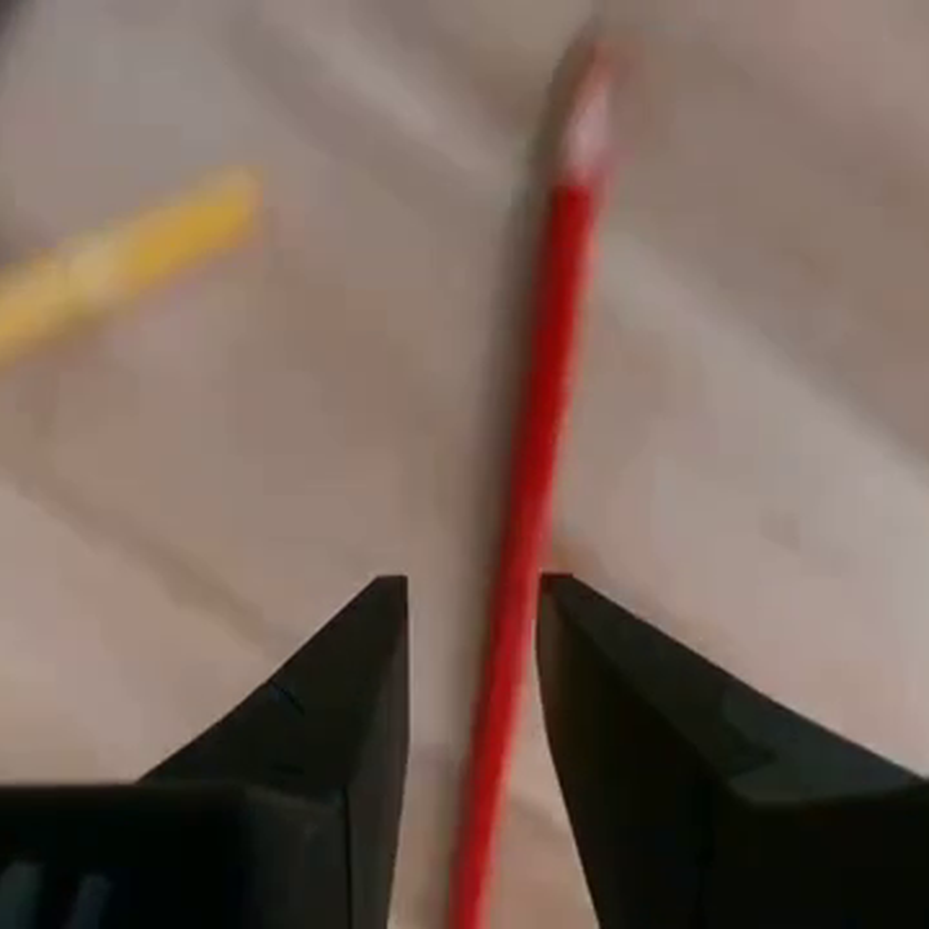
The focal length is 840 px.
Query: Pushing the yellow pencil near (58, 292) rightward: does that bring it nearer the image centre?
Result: yes
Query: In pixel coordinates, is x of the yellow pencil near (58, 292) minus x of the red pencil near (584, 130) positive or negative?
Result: negative
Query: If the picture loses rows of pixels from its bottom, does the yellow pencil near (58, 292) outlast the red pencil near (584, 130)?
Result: no
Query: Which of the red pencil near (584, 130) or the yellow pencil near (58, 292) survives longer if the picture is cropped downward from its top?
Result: the yellow pencil
